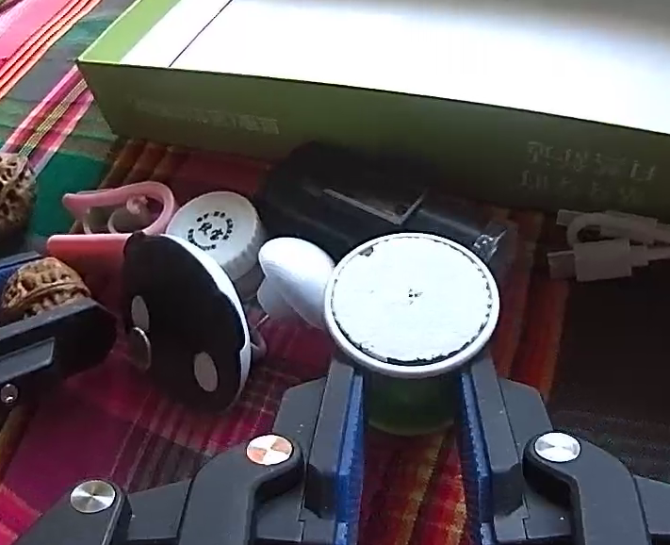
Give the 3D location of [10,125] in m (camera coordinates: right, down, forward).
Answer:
(-0.154, -0.062, 0.235)

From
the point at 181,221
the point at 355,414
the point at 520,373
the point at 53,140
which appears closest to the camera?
the point at 355,414

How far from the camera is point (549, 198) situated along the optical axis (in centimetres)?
14.7

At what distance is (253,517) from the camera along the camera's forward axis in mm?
72

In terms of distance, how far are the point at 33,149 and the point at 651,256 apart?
0.230 m

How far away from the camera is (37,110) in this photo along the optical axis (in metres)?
0.236

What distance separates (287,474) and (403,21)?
0.616 feet

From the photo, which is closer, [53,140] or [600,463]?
[600,463]

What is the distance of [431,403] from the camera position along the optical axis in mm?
109

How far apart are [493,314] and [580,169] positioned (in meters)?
0.055

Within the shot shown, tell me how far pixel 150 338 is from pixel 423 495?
0.075m

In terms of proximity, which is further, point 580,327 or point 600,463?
point 580,327

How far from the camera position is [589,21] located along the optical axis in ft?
0.637

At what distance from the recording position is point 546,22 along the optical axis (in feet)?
0.652

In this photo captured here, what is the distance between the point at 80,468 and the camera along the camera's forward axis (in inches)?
5.41

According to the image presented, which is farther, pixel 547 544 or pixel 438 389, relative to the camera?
pixel 438 389

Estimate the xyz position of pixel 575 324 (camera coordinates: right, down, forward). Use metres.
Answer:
(0.058, 0.014, 0.133)

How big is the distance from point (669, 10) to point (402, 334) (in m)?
0.188

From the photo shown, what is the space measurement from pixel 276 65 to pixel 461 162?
98 millimetres

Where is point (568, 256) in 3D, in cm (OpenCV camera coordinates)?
(5.8, -0.3, 13.6)

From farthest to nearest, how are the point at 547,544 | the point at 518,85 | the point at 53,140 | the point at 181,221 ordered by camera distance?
the point at 53,140 > the point at 518,85 > the point at 181,221 > the point at 547,544

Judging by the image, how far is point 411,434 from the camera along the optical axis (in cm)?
12.1

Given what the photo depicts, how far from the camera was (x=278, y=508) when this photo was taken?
77 millimetres
